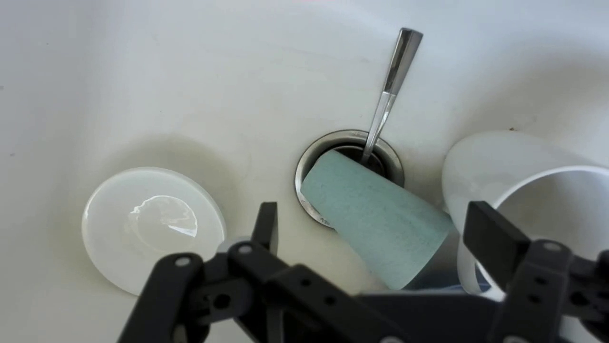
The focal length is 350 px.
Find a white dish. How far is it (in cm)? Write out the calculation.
Position in the image: (152, 228)
Endpoints: (88, 254), (208, 193)
Apparent size = sqrt((208 - 88)^2 + (254 - 193)^2) = 135 px
Physical size ≈ 13.6 cm
Distance from the camera = focal length * physical size / apparent size = 350 * 13.6 / 135 = 35.3 cm
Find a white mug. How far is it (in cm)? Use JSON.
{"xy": [486, 162], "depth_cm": 25.6}
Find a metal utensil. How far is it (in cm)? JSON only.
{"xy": [397, 72], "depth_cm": 32.4}
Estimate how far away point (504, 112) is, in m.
0.328
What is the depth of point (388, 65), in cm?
32.6
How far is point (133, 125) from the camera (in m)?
0.345
